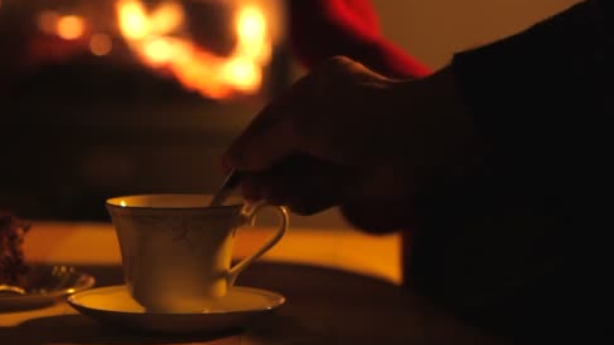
Operator: Estimate the white teacup's real width, not how big it looks in the image.
Options: 8 cm | 4 cm | 16 cm
Robot: 8 cm
